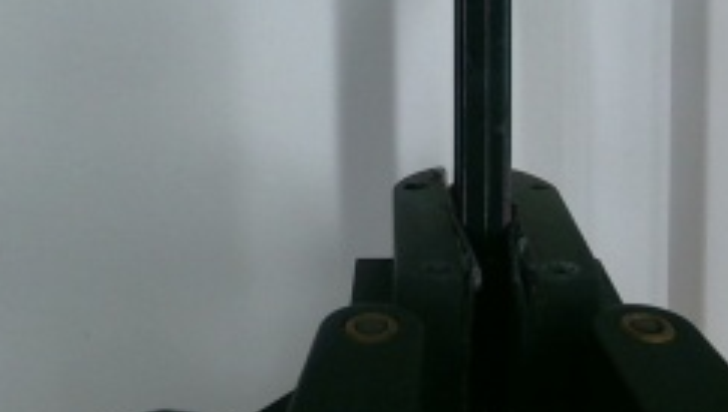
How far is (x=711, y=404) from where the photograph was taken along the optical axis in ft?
0.19

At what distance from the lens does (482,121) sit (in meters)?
0.09

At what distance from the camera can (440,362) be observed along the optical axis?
0.261 ft

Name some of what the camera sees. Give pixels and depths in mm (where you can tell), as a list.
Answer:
- lid (200, 130)
- thin handle (479, 22): 87 mm

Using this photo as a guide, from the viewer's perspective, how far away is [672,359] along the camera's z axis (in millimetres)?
65

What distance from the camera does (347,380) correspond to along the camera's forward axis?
64 mm

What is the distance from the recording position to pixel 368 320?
0.243 ft

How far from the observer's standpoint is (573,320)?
0.08 metres

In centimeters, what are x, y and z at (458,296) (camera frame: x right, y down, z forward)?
(1.2, 1.1, 7.8)

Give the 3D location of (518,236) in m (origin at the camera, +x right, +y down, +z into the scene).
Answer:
(0.021, 0.004, 0.087)

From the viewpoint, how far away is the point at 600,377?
69mm
